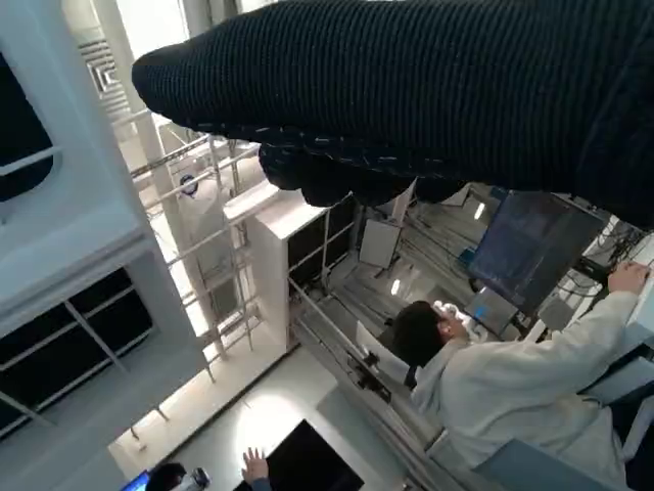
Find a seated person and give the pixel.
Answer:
(491, 377)

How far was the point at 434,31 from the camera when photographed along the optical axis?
6.2 cm

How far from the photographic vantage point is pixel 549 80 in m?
0.057

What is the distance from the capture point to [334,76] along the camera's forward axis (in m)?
0.069
